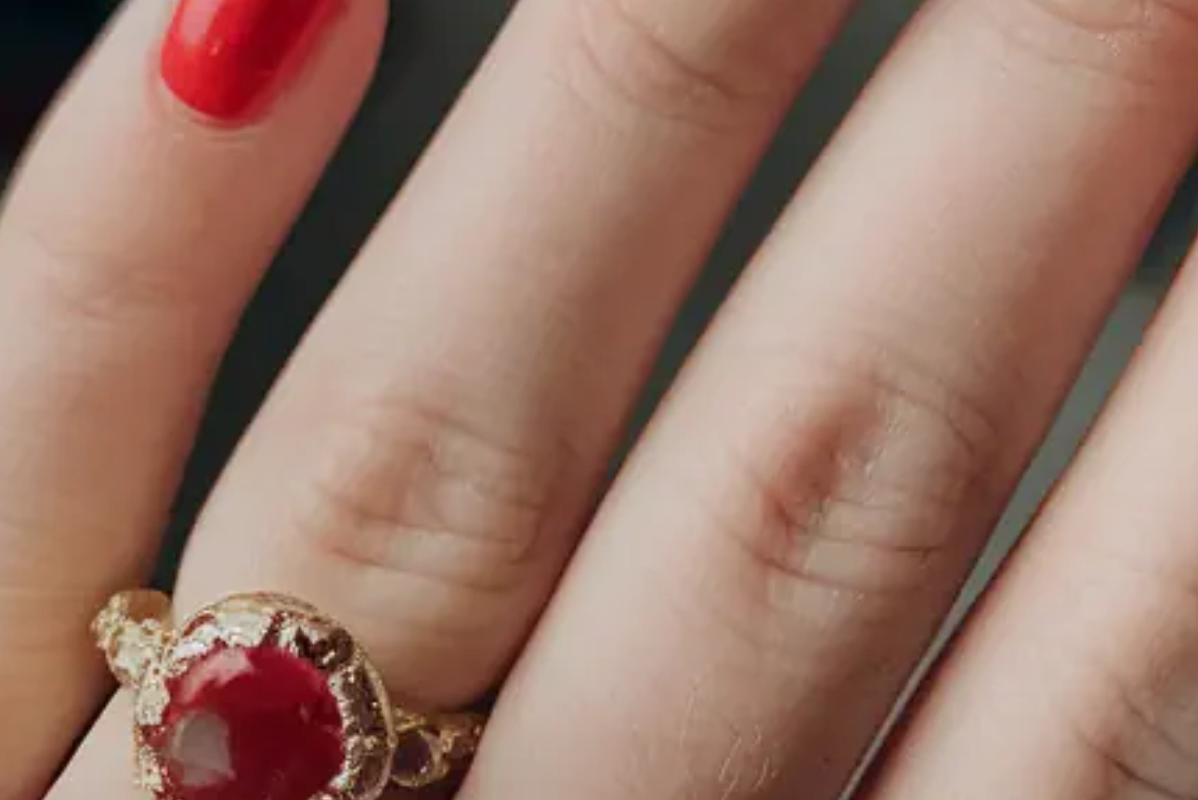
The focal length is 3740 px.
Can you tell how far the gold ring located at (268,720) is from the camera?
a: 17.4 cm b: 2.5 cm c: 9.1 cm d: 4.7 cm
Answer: a
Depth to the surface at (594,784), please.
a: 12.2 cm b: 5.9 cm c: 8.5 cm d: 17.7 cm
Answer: d
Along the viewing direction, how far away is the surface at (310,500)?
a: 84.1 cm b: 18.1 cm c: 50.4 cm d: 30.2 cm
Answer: b
